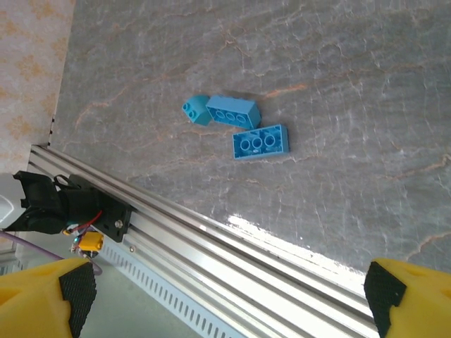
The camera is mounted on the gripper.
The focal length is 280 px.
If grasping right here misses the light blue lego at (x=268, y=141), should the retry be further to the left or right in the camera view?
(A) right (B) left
A
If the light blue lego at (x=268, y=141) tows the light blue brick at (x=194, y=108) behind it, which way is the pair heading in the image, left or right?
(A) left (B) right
B
